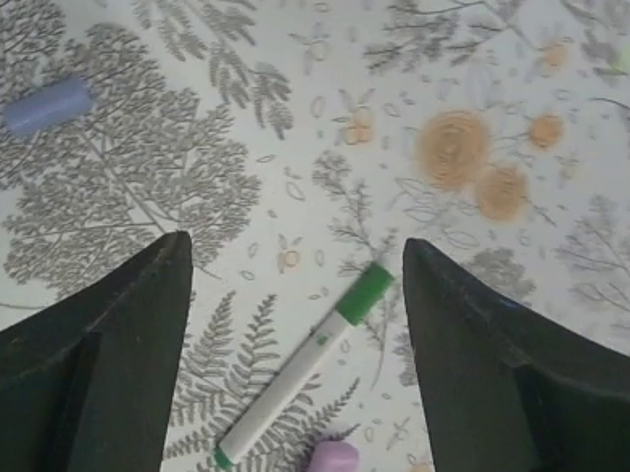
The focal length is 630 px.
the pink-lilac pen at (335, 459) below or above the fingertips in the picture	Below.
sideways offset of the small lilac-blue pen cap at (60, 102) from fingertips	8.7 centimeters to the left.
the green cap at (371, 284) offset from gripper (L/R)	3.5 centimeters to the right.
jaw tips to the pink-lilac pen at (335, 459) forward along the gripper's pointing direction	0.9 centimeters.
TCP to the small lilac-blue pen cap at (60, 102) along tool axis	8.6 centimeters.
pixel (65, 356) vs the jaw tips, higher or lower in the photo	Lower.
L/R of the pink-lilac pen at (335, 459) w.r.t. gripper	Right.
